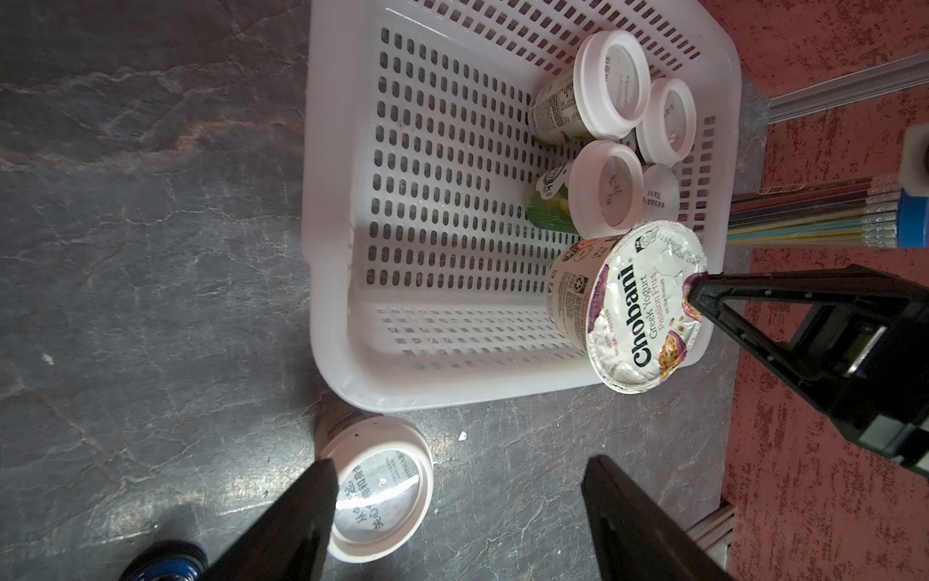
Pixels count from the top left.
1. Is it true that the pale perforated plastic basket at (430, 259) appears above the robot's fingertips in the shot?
yes
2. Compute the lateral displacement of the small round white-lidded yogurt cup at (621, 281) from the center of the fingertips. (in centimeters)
8.7 to the right
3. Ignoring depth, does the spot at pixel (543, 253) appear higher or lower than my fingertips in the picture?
higher
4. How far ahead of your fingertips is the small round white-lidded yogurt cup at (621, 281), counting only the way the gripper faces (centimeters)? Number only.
9.8
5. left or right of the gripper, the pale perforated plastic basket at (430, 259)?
left
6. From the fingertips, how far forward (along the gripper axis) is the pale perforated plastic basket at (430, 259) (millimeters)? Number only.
184
